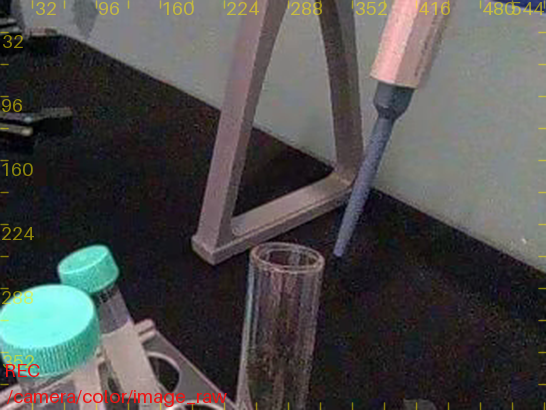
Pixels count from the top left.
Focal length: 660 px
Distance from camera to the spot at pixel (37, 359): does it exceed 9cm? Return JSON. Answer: {"result": true}
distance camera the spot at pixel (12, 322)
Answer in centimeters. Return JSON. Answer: {"result_cm": 21.5}
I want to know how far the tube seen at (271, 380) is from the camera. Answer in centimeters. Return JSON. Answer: {"result_cm": 13.8}
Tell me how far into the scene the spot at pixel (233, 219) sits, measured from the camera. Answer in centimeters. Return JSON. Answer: {"result_cm": 49.3}
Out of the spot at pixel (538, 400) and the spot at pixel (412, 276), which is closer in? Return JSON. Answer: {"result": "spot at pixel (538, 400)"}
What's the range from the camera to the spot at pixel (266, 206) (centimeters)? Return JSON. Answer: {"result_cm": 51.1}
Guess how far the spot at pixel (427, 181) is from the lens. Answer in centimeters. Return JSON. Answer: {"result_cm": 52.4}
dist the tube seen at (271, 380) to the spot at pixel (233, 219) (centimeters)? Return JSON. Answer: {"result_cm": 35.7}
